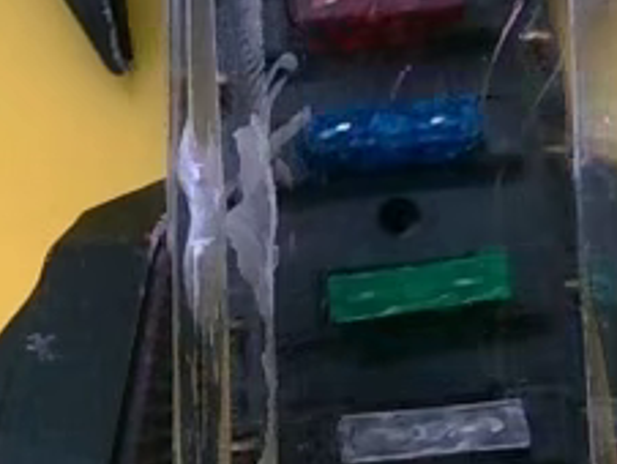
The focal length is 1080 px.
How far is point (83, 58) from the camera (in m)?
0.15
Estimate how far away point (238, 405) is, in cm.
9.8
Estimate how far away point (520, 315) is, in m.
0.10
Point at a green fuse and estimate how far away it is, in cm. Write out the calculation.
Position in the image: (470, 279)
Endpoints: (330, 300), (508, 274)
Size in the image = sqrt((508 - 330)^2 + (300 - 274)^2) = 180 px
Physical size ≈ 1.7 cm
Distance from the camera = focal length * physical size / size in the image = 1080 * 1.7 / 180 = 10.2 cm
